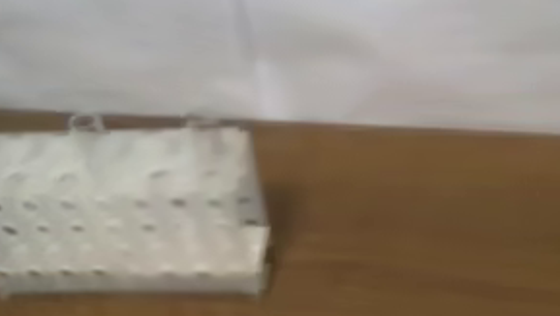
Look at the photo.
[INFO] closest to lens, the spot at [405, 128] or the spot at [14, 266]: the spot at [14, 266]
[INFO] closest to lens, the spot at [30, 198] or the spot at [417, 30]: the spot at [30, 198]
[INFO] closest to lens, the spot at [221, 20] or the spot at [223, 225]: the spot at [223, 225]
[INFO] the spot at [421, 212] observed depth: 18 in
[INFO] the spot at [30, 198] to the spot at [405, 128] dist: 12 in
[INFO] Distance (the spot at [417, 30], the spot at [221, 20]): 6 in
